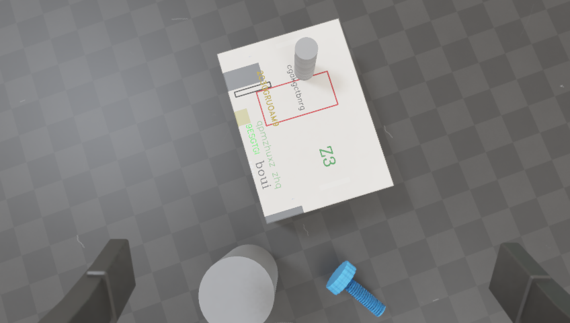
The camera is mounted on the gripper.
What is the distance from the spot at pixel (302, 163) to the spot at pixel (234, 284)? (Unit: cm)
6.7
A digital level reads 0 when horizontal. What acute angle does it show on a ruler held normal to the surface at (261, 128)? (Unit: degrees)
90
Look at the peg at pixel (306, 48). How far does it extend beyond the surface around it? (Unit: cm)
3.0
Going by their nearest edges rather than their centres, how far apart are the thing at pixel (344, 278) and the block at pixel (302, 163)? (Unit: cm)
3.4
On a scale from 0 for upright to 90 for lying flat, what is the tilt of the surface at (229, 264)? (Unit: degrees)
90
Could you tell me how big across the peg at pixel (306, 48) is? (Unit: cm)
1.0
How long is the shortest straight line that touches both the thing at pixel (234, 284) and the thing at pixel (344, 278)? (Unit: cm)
2.8
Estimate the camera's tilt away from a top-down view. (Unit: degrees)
6
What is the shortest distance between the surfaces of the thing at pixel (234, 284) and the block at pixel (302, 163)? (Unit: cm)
1.7
